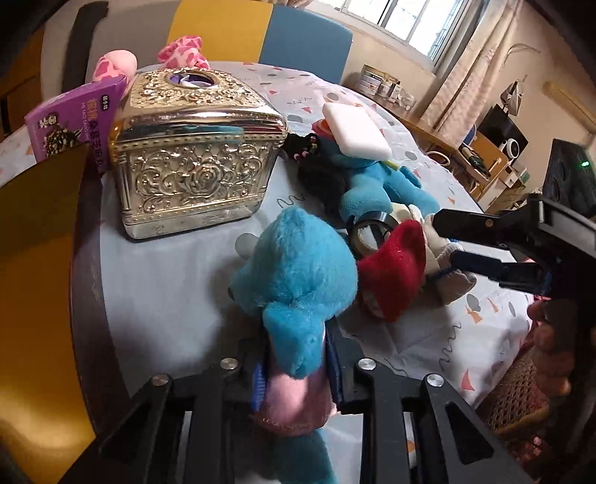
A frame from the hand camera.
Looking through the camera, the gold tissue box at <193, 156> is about twelve centimetres away.
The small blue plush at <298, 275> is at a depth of nine centimetres.
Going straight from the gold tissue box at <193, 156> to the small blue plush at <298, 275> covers ten centimetres.
